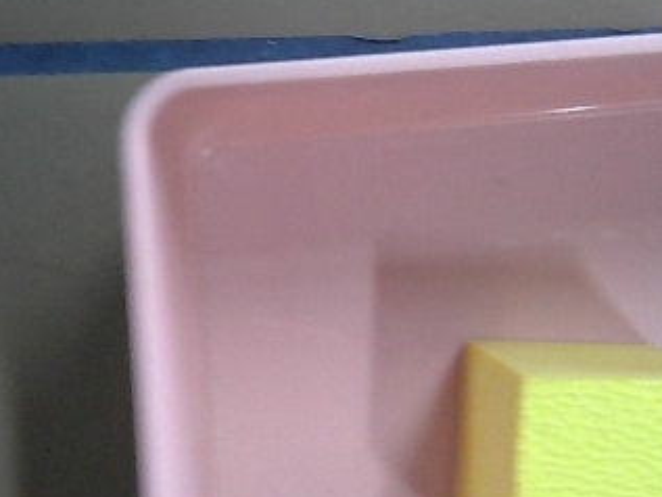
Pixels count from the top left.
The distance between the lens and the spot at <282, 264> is 27.8 cm.
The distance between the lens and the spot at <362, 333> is 28.0 cm.
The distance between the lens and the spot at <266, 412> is 27.8 cm.
